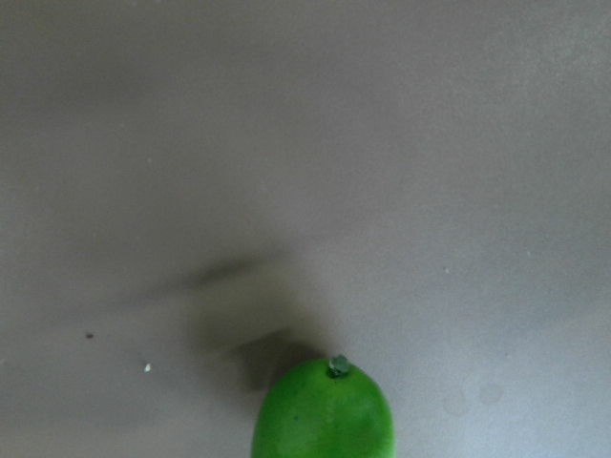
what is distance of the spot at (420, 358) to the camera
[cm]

Roughly 18.5 cm from the viewpoint.

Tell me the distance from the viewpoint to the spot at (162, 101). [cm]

Estimated at 14.1 cm.

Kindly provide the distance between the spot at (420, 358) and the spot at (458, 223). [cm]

6.0 cm

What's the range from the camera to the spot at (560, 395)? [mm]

Estimated at 199 mm.

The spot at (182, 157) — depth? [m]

0.148 m.

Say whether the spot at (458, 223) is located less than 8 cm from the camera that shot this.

nope

